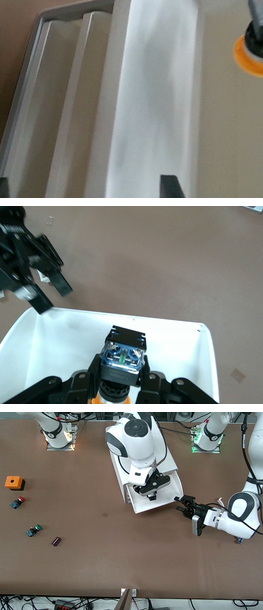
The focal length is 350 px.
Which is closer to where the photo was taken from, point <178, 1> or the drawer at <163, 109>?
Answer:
the drawer at <163, 109>
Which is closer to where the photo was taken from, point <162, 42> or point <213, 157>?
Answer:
point <162, 42>
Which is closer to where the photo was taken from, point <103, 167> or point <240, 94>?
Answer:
point <103, 167>
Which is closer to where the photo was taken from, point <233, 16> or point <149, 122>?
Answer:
point <149, 122>
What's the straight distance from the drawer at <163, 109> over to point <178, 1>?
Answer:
10.6 centimeters
